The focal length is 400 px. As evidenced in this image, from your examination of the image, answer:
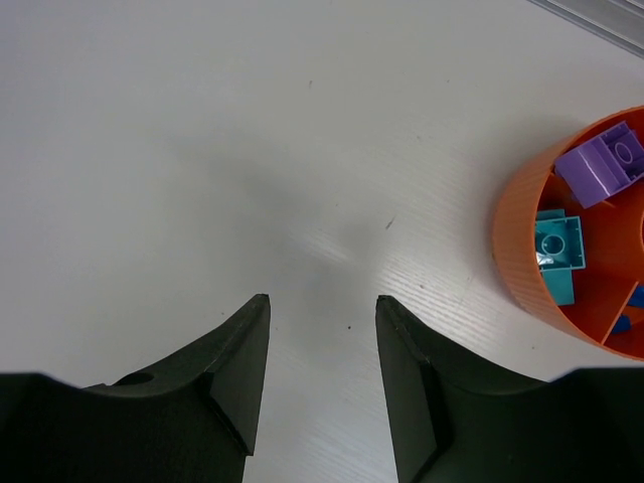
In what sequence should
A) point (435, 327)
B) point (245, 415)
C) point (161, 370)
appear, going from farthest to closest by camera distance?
1. point (435, 327)
2. point (245, 415)
3. point (161, 370)

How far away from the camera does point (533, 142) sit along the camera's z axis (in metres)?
0.317

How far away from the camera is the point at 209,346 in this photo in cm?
9.4

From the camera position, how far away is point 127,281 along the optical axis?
33.6cm

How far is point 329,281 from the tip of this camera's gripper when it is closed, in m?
0.177

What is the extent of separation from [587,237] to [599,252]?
1.3 centimetres

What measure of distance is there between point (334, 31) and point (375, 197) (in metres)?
0.143

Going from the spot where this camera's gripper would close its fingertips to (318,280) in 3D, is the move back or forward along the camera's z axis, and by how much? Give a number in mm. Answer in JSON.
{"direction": "forward", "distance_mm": 178}

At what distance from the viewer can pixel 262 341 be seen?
0.432 ft

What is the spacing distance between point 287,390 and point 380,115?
0.240m

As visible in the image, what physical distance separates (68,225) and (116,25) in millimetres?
178

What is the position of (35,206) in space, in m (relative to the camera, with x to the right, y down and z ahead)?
(-0.257, -0.035, 0.342)

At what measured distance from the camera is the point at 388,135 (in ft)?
1.062

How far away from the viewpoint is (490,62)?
0.319m

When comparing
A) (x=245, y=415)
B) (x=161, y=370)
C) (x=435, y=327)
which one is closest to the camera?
(x=161, y=370)

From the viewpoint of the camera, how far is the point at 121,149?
0.337 metres

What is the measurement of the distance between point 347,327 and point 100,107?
0.931ft

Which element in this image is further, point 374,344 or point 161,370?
point 374,344

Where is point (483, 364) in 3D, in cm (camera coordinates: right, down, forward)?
(3.2, 2.5, 8.2)

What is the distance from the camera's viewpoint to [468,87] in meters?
0.320

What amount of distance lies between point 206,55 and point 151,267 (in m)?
0.185

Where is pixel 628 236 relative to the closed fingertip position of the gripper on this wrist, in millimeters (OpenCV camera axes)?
(162, -27, 60)

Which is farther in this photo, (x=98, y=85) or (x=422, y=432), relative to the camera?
(x=98, y=85)

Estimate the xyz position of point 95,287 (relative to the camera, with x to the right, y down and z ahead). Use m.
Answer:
(-0.202, 0.035, 0.338)

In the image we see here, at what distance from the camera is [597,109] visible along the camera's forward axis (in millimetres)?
314

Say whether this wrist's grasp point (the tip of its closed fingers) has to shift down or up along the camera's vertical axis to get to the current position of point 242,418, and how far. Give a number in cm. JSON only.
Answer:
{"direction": "down", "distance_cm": 2.2}
